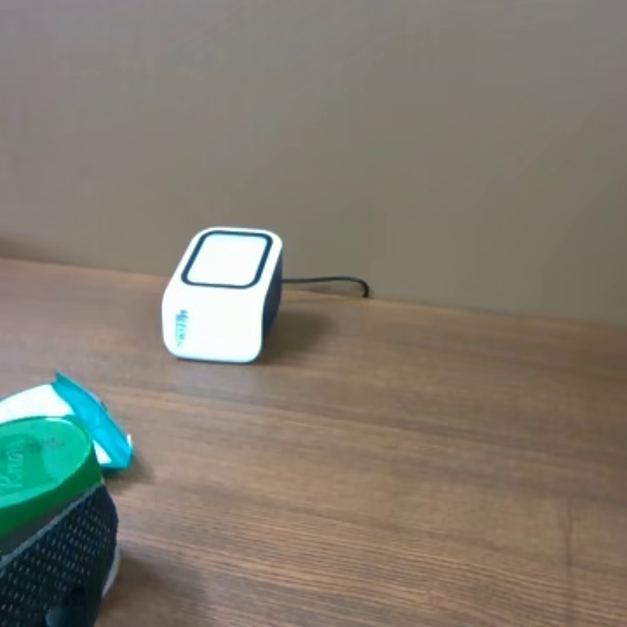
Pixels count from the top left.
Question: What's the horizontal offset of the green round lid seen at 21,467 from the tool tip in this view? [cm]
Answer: I'd say 16.5 cm left.

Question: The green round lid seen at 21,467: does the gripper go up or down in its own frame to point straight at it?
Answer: Shift down.

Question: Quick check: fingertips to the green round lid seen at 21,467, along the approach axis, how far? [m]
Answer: Something like 0.128 m.

